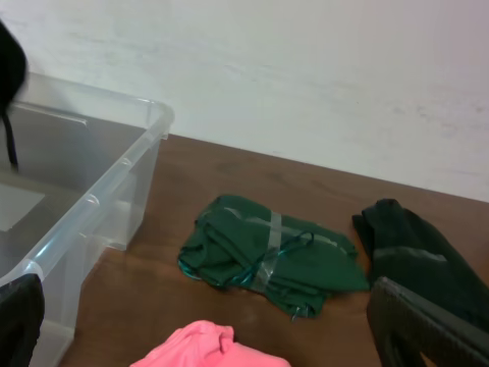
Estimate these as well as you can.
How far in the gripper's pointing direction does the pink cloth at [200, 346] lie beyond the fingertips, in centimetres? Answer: ~9.1 cm.
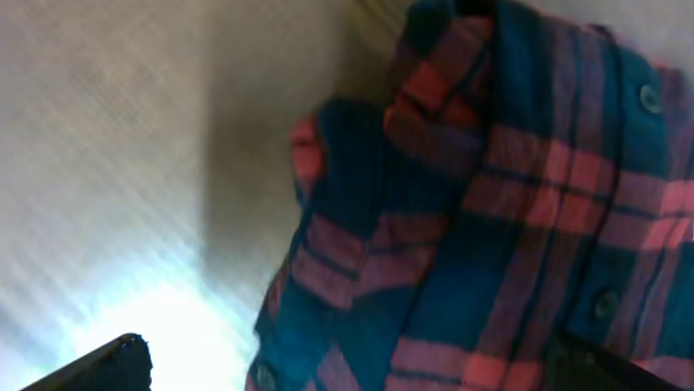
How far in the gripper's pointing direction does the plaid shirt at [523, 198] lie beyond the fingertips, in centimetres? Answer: ~3.7 cm.
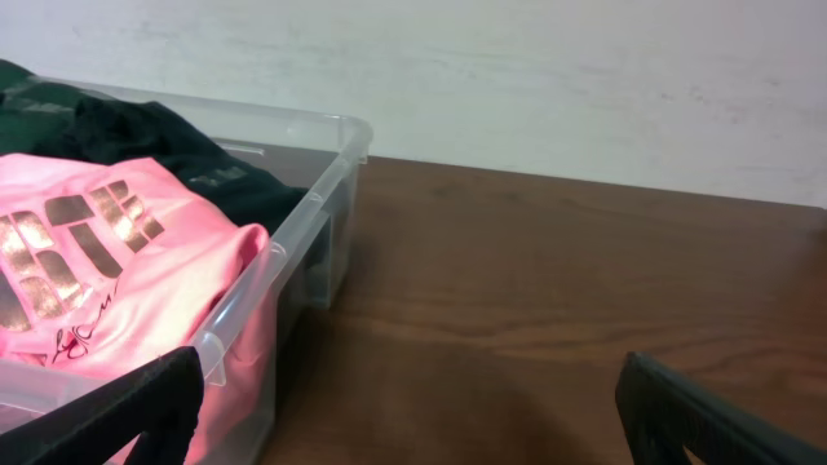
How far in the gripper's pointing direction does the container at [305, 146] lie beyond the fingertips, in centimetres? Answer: ~27.7 cm.
